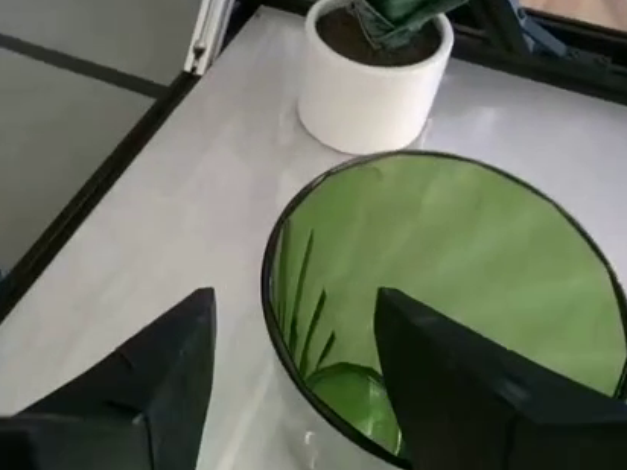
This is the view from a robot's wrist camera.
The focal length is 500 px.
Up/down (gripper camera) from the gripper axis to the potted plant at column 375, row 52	up
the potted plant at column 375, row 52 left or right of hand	right
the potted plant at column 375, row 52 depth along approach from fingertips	26.0 cm
